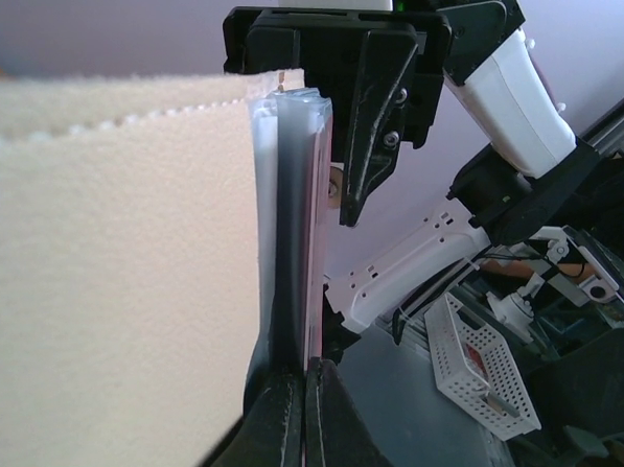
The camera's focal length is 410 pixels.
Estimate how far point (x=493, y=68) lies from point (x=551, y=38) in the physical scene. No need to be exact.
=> around 44 cm
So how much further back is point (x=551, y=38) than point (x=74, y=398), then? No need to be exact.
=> around 59 cm
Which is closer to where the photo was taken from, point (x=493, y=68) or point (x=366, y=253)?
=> point (x=493, y=68)
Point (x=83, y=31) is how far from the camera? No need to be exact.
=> around 67 cm
